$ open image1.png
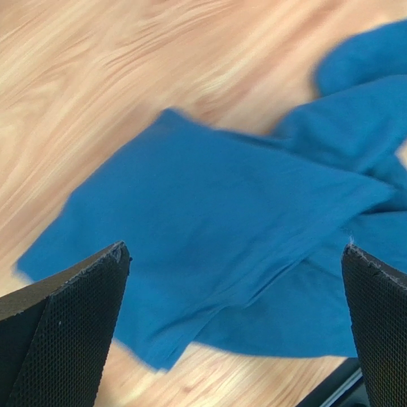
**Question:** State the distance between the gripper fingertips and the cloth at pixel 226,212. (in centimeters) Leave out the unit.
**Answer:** 18.1

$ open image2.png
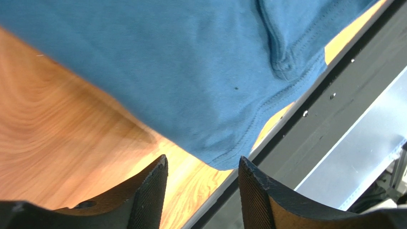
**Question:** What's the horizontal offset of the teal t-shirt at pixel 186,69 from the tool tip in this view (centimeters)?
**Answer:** left 0.9

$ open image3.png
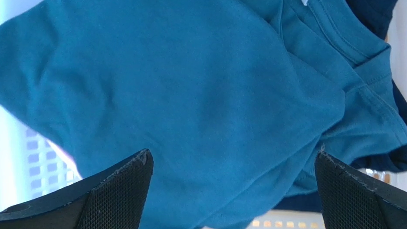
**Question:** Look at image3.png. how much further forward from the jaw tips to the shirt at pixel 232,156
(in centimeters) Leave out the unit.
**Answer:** 4.5

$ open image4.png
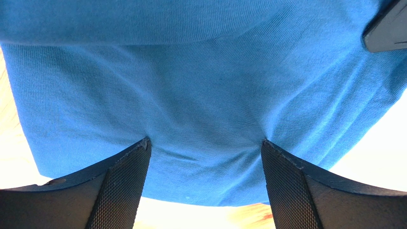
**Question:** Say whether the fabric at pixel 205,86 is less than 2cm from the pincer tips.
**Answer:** Nope

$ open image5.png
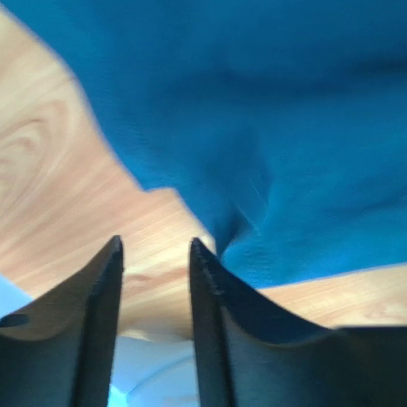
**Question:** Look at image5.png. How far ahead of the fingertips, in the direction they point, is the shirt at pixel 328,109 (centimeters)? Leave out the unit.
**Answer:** 4.4

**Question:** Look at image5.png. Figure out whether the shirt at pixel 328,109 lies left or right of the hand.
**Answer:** right

